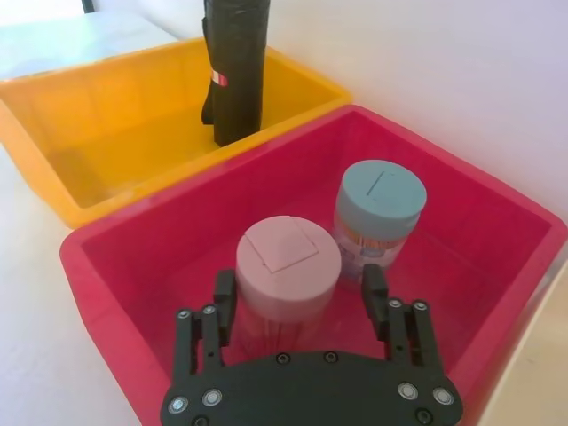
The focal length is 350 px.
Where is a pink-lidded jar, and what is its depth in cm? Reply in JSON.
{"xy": [288, 274], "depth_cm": 16.0}
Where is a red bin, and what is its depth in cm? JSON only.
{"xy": [497, 223], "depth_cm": 23.3}
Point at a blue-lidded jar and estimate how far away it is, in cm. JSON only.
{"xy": [381, 209], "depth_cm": 18.5}
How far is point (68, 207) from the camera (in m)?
0.190
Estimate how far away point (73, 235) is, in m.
0.174
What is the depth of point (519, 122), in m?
0.243
